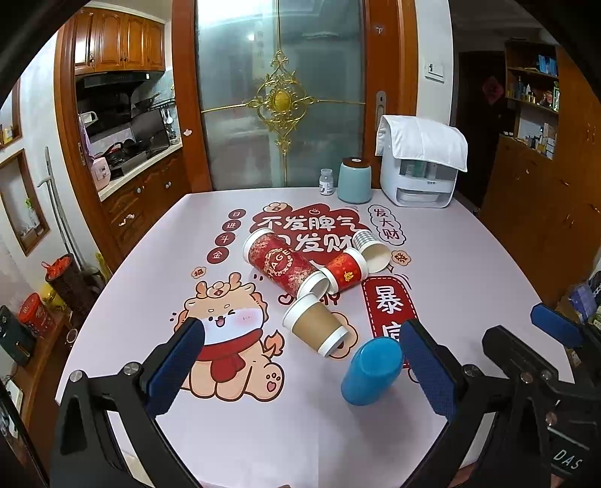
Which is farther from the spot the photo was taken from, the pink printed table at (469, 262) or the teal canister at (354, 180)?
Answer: the teal canister
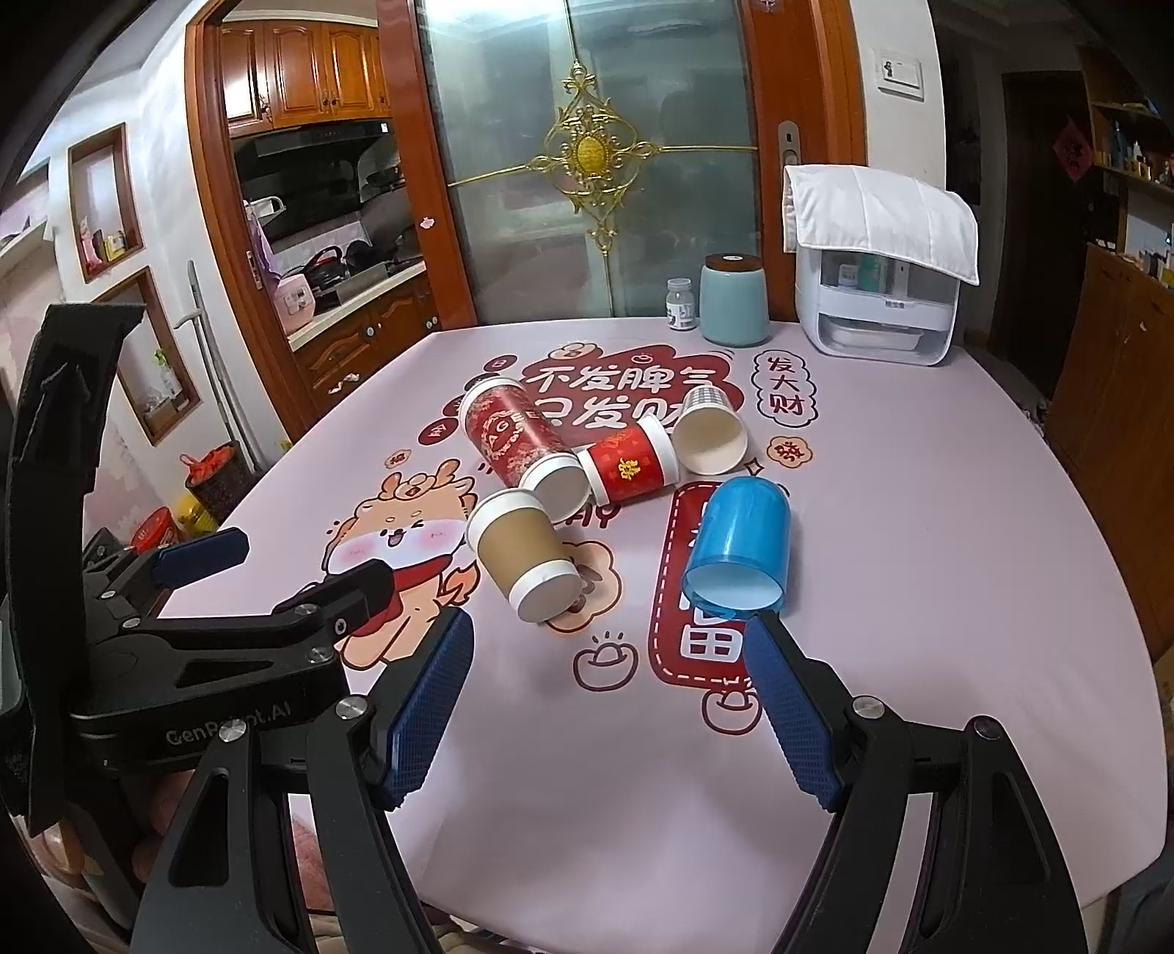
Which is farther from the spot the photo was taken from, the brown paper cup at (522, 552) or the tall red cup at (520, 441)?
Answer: the tall red cup
